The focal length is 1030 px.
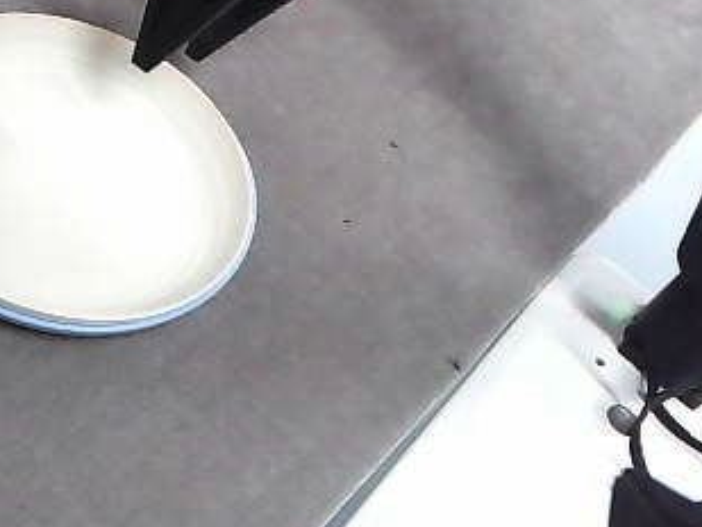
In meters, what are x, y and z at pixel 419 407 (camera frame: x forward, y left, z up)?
(0.558, -0.036, -0.077)

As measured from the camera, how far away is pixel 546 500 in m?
0.55

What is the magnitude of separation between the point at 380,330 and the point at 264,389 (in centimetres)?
8.4

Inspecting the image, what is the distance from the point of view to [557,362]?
0.61m

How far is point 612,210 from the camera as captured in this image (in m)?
0.72

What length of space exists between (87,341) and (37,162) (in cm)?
10.9

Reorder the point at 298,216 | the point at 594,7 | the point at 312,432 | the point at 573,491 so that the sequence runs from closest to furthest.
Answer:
the point at 312,432
the point at 573,491
the point at 298,216
the point at 594,7

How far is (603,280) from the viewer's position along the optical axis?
0.66 meters

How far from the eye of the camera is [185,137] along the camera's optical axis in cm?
58.5

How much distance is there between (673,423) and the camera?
24.07 inches

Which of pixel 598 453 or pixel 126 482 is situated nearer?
pixel 126 482

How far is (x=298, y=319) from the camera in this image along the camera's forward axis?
56.1 cm

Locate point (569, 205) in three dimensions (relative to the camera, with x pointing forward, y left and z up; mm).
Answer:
(703, -143, 38)

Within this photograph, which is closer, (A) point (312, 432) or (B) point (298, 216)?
(A) point (312, 432)

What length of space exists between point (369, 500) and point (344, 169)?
218 mm

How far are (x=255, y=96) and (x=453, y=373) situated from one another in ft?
0.71

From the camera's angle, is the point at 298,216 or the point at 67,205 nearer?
the point at 67,205

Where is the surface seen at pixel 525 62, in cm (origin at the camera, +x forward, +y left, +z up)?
(78.1, -12.8, 14.9)

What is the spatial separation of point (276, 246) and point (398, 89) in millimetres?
179

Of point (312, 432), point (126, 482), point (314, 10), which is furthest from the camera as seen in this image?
point (314, 10)

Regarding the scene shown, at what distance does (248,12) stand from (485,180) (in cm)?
20.3

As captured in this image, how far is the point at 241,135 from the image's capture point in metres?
0.63

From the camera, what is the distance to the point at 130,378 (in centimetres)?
49.8
